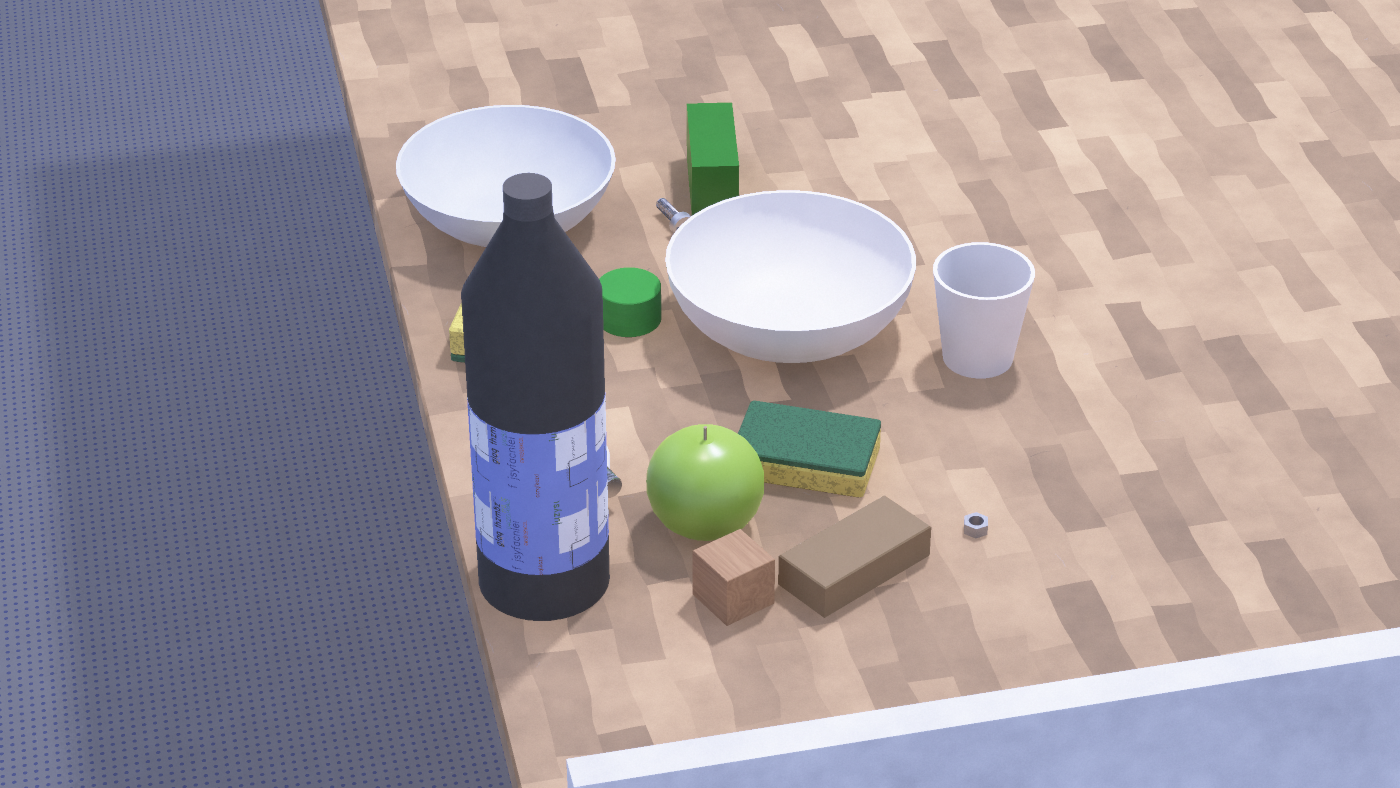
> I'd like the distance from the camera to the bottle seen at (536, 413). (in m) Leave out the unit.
1.79
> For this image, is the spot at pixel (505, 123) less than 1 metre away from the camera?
No
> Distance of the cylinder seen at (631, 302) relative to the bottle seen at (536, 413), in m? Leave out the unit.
0.35
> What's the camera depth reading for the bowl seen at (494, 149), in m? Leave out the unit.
2.31
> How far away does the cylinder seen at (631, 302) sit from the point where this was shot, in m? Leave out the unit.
2.13
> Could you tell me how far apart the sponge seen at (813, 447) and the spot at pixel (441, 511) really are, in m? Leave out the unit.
1.15
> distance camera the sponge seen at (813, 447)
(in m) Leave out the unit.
2.00
